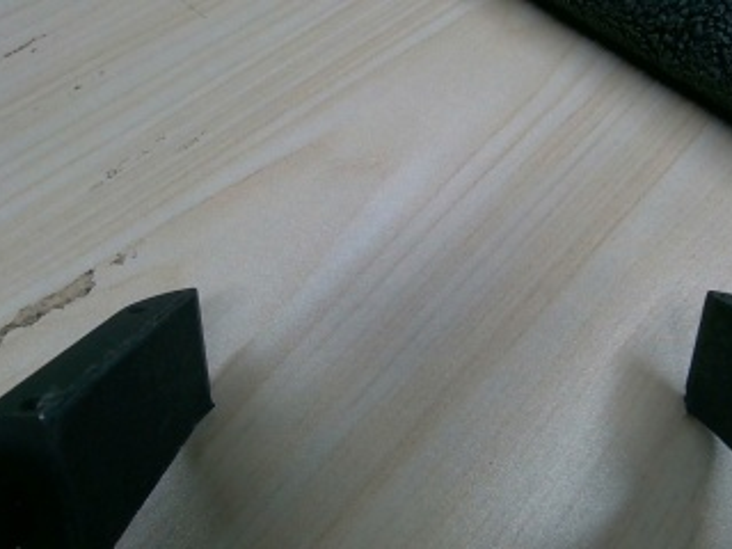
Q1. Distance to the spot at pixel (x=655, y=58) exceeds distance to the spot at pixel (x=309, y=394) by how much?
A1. The gap is 28 millimeters.

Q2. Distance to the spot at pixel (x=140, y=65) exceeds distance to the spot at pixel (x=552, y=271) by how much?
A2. The gap is 38 millimeters.

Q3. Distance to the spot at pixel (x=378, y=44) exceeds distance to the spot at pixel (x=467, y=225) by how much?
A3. The gap is 30 millimeters.

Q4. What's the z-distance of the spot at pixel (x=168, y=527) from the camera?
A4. 91 millimeters.

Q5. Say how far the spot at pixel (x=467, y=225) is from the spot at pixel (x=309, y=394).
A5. Roughly 52 millimeters in a straight line.

